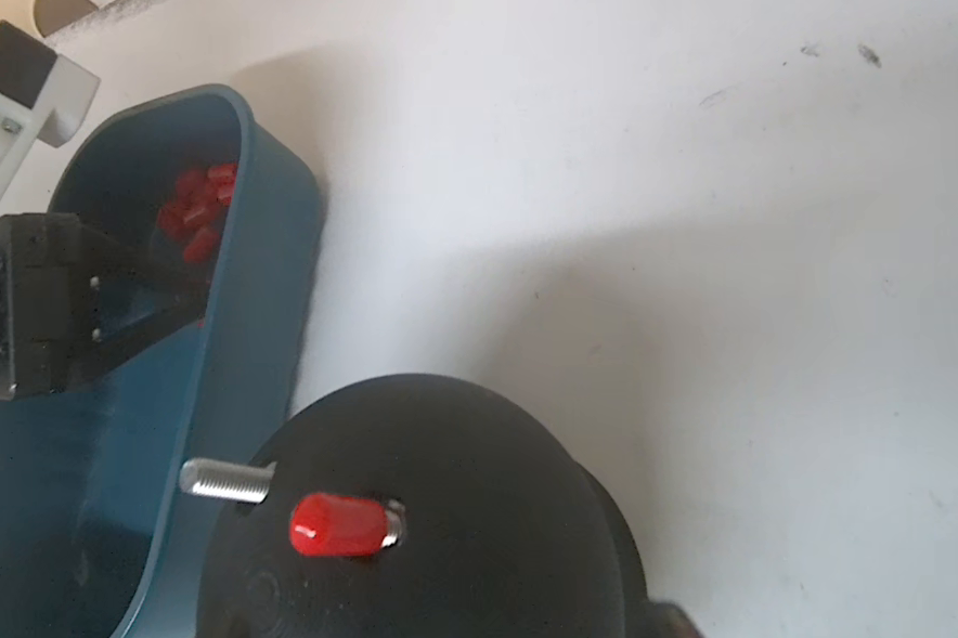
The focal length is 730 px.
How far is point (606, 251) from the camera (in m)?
0.285
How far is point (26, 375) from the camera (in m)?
0.302
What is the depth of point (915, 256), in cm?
22.5
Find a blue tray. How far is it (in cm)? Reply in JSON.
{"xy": [78, 541], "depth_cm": 39.3}
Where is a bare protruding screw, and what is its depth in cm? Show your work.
Position in the image: (236, 482)
Endpoints: (180, 477), (270, 484)
Apparent span = sqrt((270 - 180)^2 + (484 - 477)^2) = 90 px
Physical span ≈ 2.2 cm
Depth = focal length * physical span / apparent span = 730 * 2.2 / 90 = 17.8 cm
